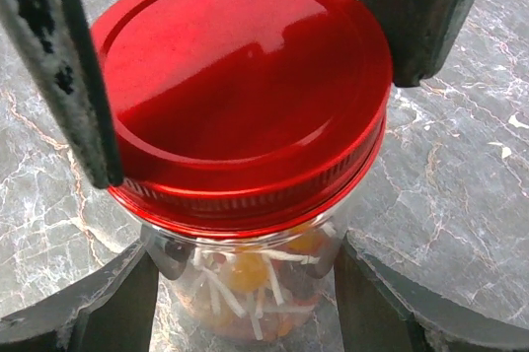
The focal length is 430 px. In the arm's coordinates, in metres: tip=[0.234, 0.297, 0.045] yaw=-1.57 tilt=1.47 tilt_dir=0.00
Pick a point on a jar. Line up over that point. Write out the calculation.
Jar: at (244, 56)
Where the gripper would land: (248, 243)
Error right in the image ≈ -0.002 m
Error up in the image ≈ -0.002 m
Image right, in the arm's axes = (cos(yaw), sin(yaw)) = (cos(-1.57), sin(-1.57)) = (0.001, -1.000)
Image up, in the arm's axes = (-sin(yaw), cos(yaw)) = (1.000, 0.001)
Move = error right × image right + error up × image up = -0.002 × (0.001, -1.000) + (-0.002) × (1.000, 0.001) = (-0.002, 0.002) m
Goal = tip + move = (0.234, 0.297) + (-0.002, 0.002) = (0.232, 0.299) m
Length of the move = √((-0.002)² + 0.002²) = 0.003 m
Already lined up (within 0.02 m)? 0.003 < 0.02, so yes
